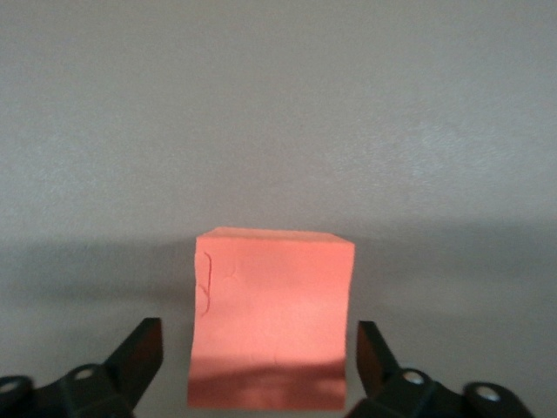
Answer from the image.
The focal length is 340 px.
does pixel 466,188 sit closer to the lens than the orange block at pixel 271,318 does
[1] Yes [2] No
2
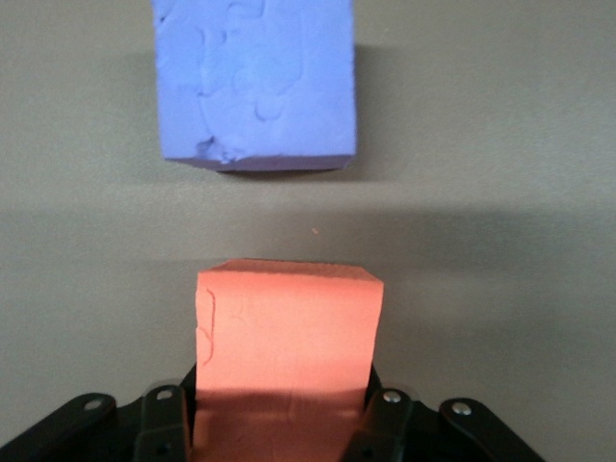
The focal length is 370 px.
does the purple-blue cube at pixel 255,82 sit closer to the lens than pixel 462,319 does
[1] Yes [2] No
1
